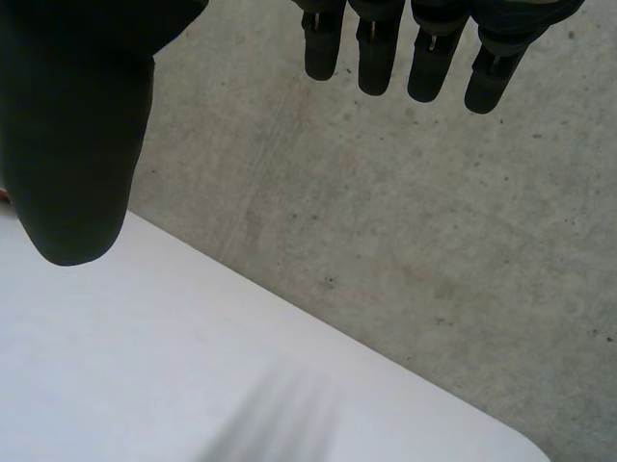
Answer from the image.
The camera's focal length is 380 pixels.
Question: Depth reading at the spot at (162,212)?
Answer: 780 millimeters

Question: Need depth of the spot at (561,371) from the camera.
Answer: 613 millimeters

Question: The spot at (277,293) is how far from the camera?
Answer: 729 millimeters

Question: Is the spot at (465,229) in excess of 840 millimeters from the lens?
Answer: Nope

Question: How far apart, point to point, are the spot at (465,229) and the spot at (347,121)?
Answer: 272 millimeters

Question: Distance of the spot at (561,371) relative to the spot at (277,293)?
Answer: 498 millimeters

